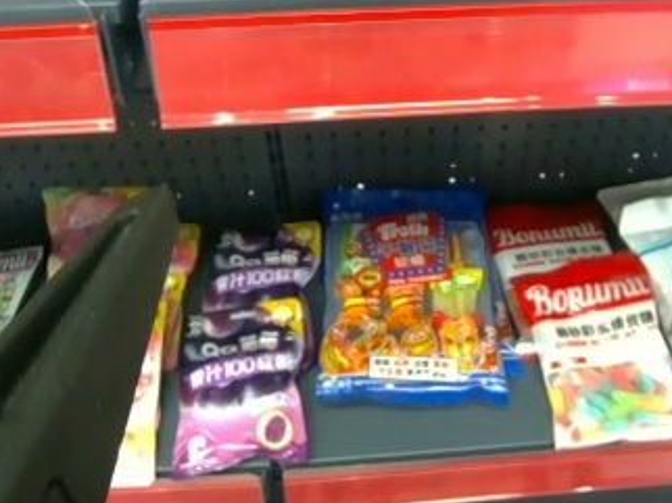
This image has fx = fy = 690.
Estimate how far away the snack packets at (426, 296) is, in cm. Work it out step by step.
Physical size ≈ 15.1 cm
Edge pixels: (326, 296), (493, 296)
Apparent size = 493 - 326 = 167 px
Depth = focal length × physical size / apparent size = 690 × 15.1 / 167 = 62.4 cm
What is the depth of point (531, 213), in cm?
71.7
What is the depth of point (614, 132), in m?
0.69
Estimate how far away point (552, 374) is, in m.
0.59
